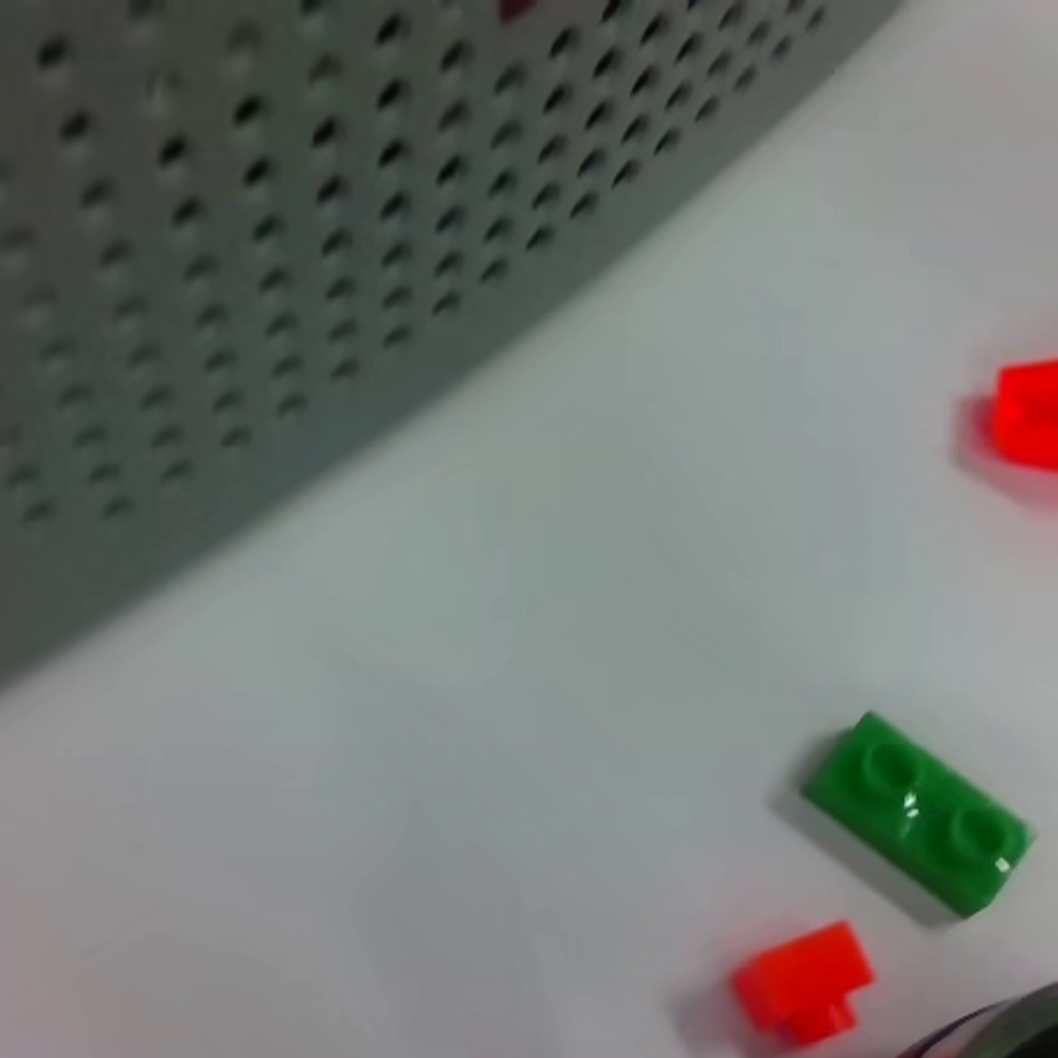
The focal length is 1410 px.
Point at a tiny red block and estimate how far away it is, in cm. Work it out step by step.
Pixel: (801, 984)
Edges: (743, 1016), (868, 964)
Span in pixels = sqrt((868 - 743)^2 + (1016 - 964)^2) = 135 px
Physical span: about 2.1 cm
Distance = focal length * physical span / span in pixels = 1410 * 2.1 / 135 = 21.9 cm
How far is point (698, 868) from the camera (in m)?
0.231
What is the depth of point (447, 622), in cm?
24.9
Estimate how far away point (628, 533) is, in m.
0.258
